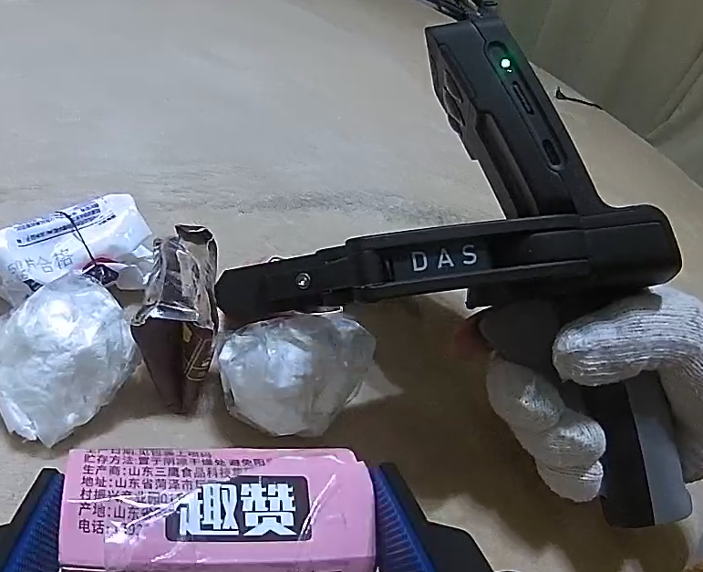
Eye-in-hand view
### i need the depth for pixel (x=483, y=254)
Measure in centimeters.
17.8 cm

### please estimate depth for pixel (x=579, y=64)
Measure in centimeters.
145.8 cm

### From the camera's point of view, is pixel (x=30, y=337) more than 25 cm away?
No

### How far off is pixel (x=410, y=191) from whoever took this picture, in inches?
16.1 in

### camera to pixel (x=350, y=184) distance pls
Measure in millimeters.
384 mm

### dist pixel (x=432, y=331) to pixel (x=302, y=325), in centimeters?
12.1 cm

